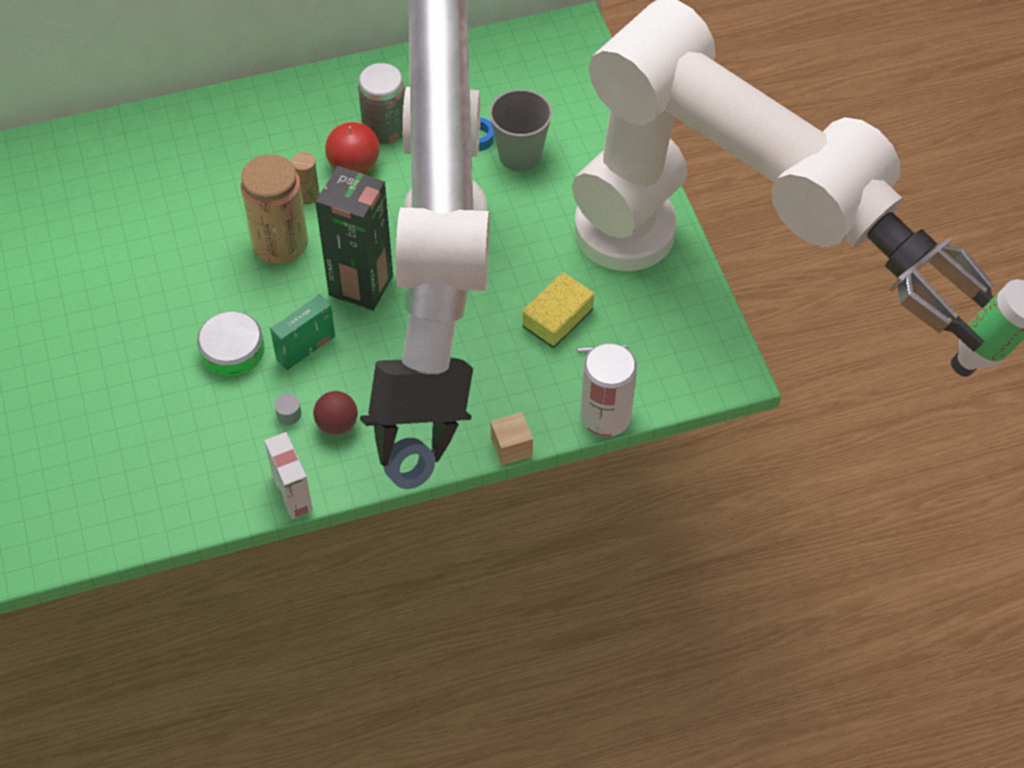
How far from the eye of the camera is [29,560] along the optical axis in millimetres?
2074

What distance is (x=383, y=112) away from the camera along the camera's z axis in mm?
2381

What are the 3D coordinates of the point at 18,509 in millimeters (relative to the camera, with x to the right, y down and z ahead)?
(-612, 156, 2113)

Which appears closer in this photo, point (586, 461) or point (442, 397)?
point (442, 397)

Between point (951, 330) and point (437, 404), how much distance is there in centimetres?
60.0

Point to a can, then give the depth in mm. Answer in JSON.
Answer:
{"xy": [230, 343], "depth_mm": 2209}

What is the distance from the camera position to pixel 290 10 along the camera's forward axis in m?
2.433

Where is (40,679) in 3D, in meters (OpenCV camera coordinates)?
(-0.744, 0.467, 2.688)

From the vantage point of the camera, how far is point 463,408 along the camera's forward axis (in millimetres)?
1899

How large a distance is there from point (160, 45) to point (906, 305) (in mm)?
1124

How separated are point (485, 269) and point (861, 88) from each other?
1809 mm

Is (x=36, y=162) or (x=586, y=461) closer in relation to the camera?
(x=36, y=162)

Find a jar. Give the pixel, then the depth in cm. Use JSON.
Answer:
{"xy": [382, 101], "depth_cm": 236.8}

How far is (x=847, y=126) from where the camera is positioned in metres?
2.012

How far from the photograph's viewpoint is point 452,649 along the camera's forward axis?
2.720m

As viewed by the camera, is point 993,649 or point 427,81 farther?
point 993,649

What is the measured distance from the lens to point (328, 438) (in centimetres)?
217.2

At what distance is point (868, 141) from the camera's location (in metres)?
1.993

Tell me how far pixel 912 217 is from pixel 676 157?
1109mm
